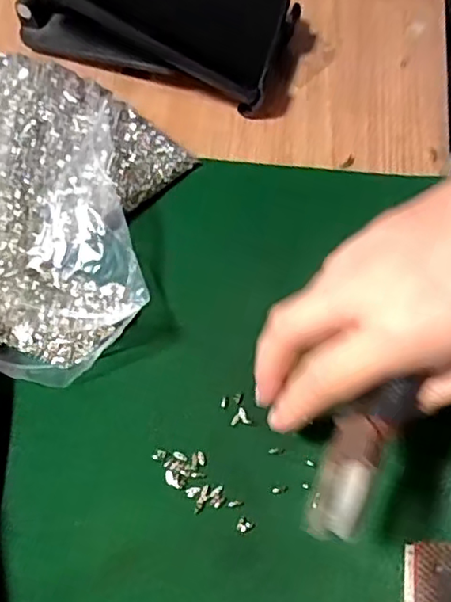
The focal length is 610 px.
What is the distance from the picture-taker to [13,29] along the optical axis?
39.5cm

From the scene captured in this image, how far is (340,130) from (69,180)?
0.157m

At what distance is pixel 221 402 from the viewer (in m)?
0.291

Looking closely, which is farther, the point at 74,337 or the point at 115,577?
the point at 74,337

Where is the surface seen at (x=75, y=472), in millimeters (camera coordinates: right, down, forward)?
(-70, 81, 271)

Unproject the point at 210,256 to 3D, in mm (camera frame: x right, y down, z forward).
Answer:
(-8, -21, 334)

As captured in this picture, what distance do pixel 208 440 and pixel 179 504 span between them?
3.3 cm

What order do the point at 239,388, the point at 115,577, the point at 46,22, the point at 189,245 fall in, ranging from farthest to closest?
1. the point at 46,22
2. the point at 189,245
3. the point at 239,388
4. the point at 115,577

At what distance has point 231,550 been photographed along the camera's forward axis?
257mm

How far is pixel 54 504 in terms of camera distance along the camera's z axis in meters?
0.264

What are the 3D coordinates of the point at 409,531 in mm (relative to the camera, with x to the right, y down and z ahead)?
(83, 105, 264)

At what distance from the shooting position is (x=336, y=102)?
0.383m

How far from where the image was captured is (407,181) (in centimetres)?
35.6

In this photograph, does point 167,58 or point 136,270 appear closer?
point 136,270

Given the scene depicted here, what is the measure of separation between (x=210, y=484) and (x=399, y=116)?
24.0 centimetres

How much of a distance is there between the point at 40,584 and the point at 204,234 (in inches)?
7.78

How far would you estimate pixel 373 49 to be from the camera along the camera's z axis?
1.332 ft

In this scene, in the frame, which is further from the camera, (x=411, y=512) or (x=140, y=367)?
(x=140, y=367)

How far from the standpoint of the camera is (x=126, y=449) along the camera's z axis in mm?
278

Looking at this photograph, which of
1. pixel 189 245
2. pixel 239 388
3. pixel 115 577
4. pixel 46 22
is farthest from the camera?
pixel 46 22

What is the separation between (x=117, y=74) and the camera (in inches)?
15.26

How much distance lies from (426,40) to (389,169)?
0.097 meters
